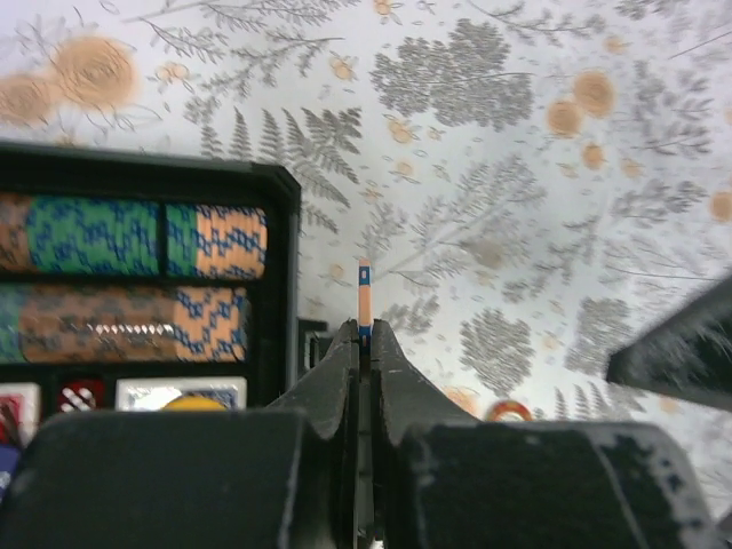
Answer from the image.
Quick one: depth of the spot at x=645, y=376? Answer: 7.7 inches.
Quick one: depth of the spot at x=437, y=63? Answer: 13.1 inches.
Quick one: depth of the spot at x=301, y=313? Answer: 11.3 inches.
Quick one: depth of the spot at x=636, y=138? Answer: 14.9 inches.
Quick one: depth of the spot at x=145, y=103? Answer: 10.7 inches.
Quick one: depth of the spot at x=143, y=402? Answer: 9.2 inches.
